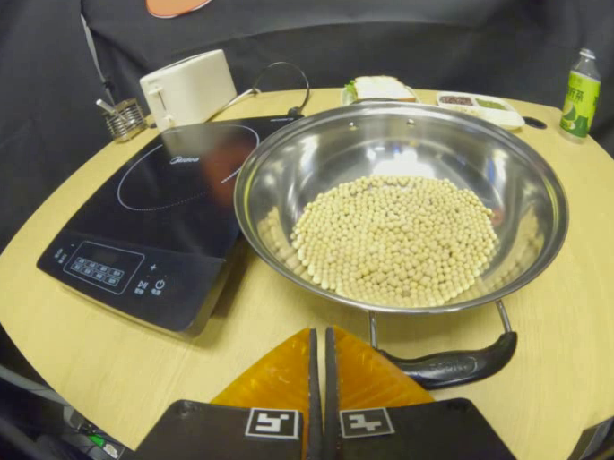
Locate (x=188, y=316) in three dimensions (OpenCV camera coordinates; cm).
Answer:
(-7.8, 6.5, 17.1)

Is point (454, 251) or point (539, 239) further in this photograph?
point (454, 251)

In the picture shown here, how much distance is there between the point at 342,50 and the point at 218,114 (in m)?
0.38

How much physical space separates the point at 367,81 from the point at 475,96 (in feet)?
0.78

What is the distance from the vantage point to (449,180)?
266 millimetres

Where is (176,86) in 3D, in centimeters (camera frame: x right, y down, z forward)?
(-25.4, -30.8, 44.6)

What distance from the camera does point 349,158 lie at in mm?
307

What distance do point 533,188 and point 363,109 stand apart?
8.07 inches

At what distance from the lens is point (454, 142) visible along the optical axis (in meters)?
0.27

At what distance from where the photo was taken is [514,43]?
445 mm

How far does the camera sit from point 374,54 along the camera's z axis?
0.61 metres

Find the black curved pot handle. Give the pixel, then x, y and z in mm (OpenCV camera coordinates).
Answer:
[449, 366], at (69, 77, 115)

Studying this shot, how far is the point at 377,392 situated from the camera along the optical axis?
0.268 feet

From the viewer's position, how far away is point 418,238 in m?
0.23

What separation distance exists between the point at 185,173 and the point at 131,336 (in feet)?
0.68

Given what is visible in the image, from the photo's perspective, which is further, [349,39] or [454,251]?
[349,39]

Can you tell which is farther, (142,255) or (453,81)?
(453,81)

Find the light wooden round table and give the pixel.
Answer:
(601,249)

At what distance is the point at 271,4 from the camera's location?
0.54m
